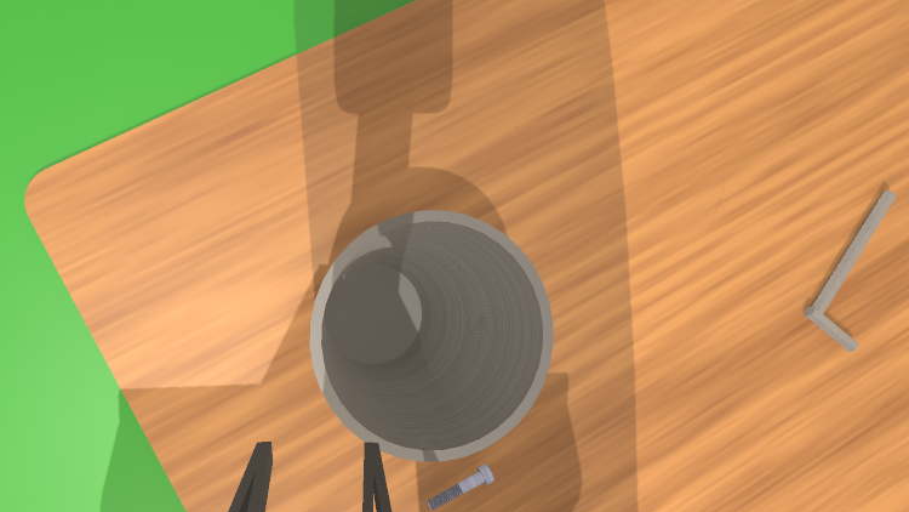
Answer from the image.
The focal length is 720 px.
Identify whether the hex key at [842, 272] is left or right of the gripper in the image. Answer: Right.
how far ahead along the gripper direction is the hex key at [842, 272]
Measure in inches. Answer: 7.4 inches.
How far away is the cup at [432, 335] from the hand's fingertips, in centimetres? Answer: 15.6 centimetres.
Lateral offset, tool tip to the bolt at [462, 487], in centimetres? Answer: Right: 4.4 centimetres.
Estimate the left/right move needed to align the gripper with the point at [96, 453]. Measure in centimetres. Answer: Left: 10.1 centimetres.
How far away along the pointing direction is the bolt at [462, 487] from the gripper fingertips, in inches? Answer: 4.5 inches.
